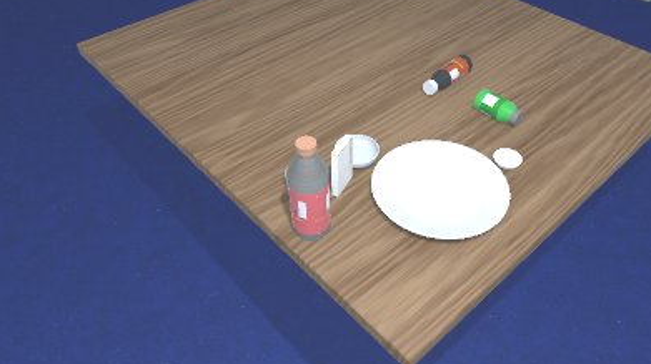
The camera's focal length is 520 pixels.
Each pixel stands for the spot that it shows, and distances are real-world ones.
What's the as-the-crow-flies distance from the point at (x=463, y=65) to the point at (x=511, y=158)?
About 0.266 metres
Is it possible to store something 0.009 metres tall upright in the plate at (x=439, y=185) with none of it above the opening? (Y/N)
Y
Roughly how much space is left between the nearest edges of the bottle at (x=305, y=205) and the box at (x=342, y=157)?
About 0.046 metres
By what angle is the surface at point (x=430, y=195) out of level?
About 0 deg
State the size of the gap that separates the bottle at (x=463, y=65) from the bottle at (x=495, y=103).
About 0.077 metres
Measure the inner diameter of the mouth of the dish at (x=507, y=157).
About 0.046 metres
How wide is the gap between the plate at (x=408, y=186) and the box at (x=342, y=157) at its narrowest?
About 0.038 metres
